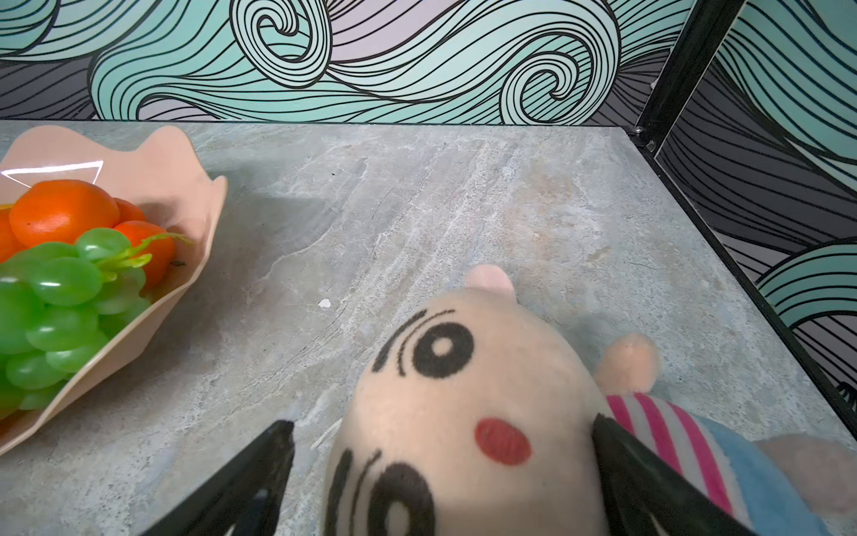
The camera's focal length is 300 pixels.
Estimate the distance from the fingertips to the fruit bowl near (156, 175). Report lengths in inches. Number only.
11.3

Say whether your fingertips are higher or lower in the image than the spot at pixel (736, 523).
higher

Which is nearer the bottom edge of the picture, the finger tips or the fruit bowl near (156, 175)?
the finger tips

